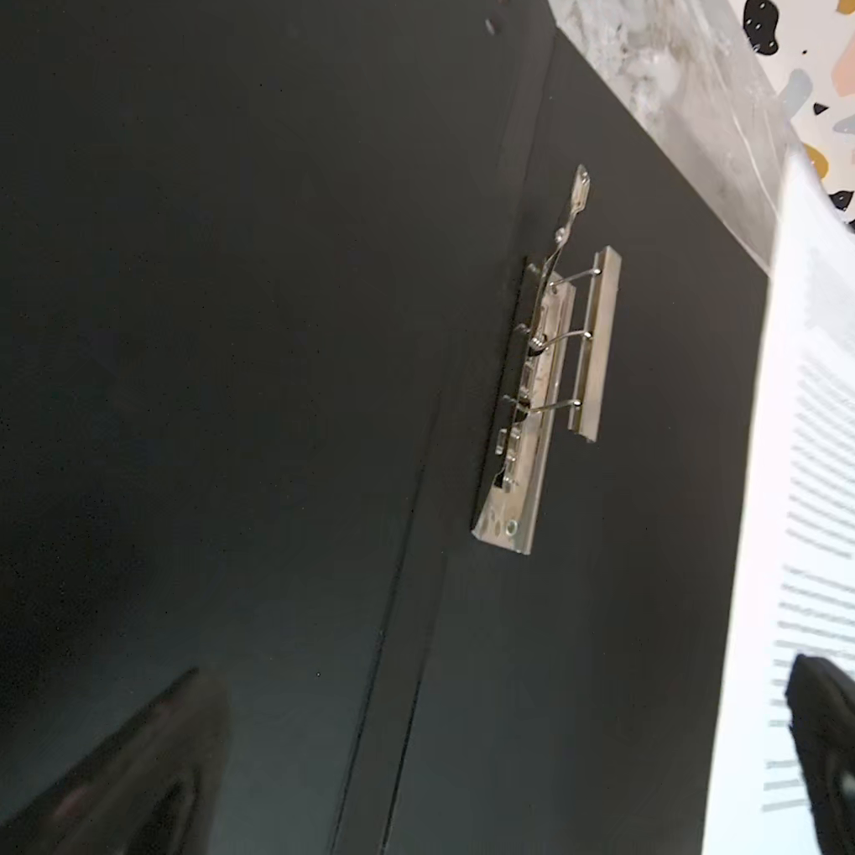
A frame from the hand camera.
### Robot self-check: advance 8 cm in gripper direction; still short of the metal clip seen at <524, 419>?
Yes

